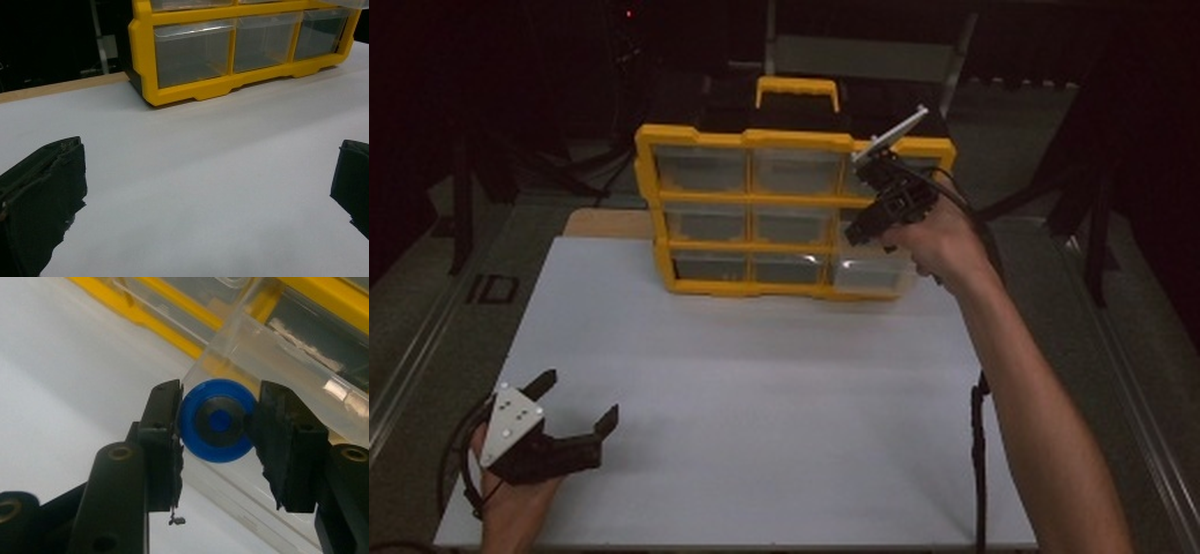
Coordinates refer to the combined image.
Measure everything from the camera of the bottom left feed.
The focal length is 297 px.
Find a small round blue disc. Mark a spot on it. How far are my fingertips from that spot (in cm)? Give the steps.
Where the fingertips would meet: pixel (213, 407), depth ≈ 11.2 cm
Small round blue disc: pixel (217, 419), depth ≈ 11.5 cm
Ahead = object depth − fingertip depth = 11.5 − 11.2 = 0.3 cm
Right of the fingertips ≈ 0.2 cm
Down from the fingertips ≈ 0.5 cm
Straight-line distance = √(ahead² + right² + down²) = √(0.3² + 0.2² + 0.5²) = 0.6 cm
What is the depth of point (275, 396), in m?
0.093
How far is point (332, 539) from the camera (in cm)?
6.5
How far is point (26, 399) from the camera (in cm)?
33.4
